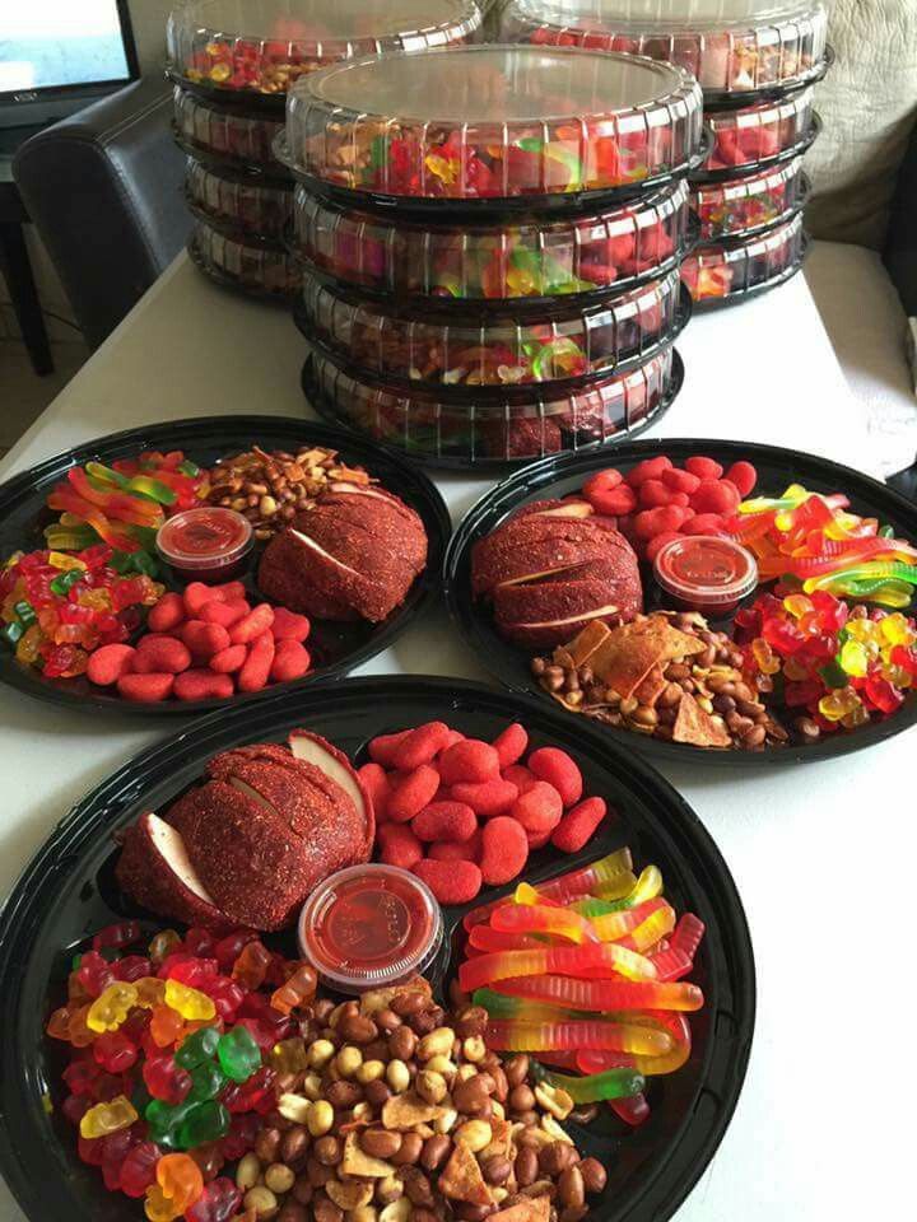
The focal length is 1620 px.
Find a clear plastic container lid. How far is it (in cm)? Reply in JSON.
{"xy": [492, 122], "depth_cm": 115.7}
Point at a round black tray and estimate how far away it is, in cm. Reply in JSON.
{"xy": [475, 462], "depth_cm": 129.3}
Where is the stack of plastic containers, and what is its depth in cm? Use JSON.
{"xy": [494, 245], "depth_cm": 118.3}
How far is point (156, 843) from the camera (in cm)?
98.6
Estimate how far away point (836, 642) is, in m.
1.09
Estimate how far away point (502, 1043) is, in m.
0.93
